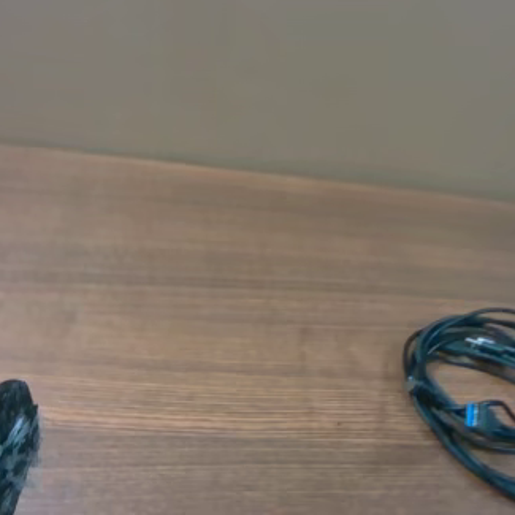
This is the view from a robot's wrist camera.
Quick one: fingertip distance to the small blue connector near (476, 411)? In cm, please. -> 27.4
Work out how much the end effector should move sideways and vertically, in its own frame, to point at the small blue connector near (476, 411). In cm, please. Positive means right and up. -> (12.1, -17.5)
